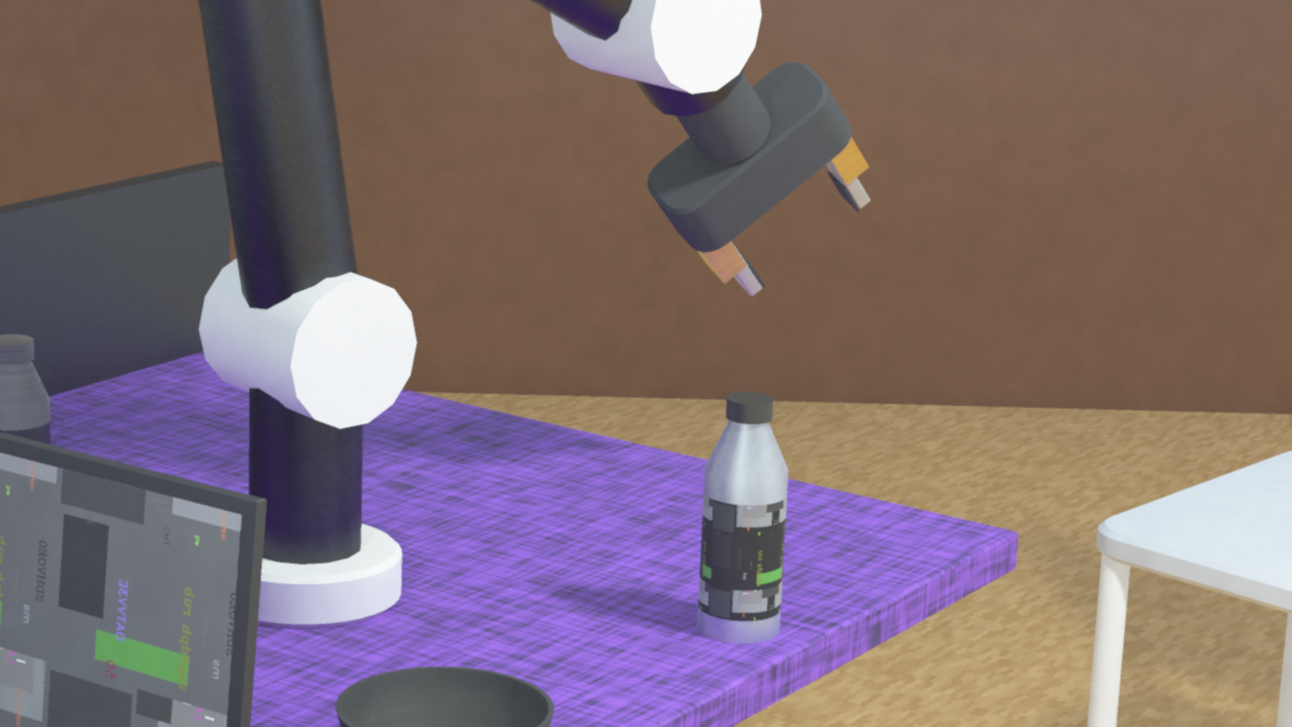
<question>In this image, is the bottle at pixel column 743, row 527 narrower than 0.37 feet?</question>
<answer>yes</answer>
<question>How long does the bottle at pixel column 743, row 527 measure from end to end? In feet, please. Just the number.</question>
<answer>0.5</answer>
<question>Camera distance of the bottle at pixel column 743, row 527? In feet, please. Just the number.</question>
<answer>6.2</answer>
